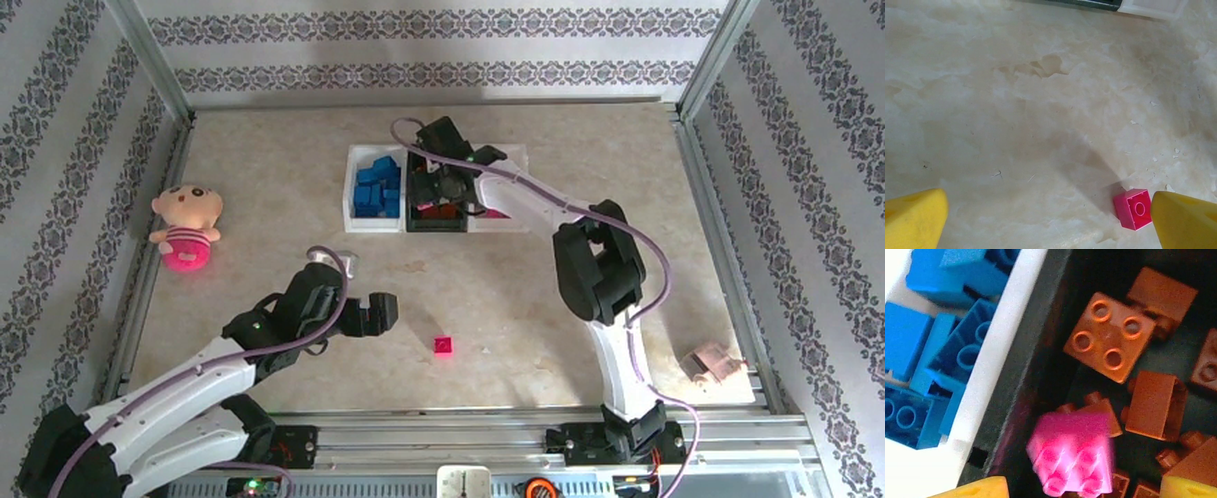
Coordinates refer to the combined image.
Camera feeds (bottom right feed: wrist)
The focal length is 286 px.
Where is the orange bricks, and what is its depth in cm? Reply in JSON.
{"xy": [1109, 337], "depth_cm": 12.9}
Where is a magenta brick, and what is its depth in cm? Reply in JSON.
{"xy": [1072, 453], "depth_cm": 11.7}
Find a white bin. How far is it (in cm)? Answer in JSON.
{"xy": [994, 353], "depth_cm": 10.9}
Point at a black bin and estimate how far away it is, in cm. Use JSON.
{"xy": [1064, 308], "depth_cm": 12.1}
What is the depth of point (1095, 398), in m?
0.149
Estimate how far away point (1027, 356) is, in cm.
10.7
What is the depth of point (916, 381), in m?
0.164
